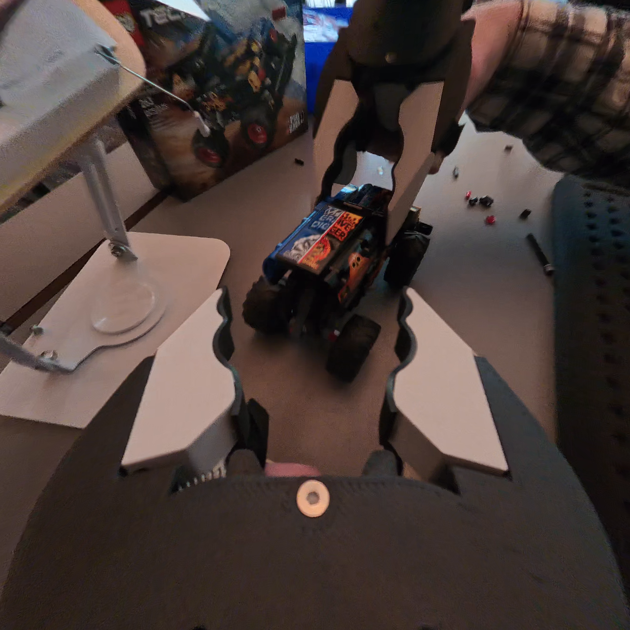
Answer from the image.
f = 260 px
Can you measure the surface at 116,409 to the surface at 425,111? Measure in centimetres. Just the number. 22.4
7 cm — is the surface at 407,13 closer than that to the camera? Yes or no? no
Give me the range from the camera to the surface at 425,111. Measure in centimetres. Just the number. 17.1
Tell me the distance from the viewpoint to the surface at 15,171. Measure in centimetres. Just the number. 13.7
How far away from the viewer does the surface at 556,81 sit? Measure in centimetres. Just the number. 21.0
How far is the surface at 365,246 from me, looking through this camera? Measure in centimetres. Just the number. 18.1
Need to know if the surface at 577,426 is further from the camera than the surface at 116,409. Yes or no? yes
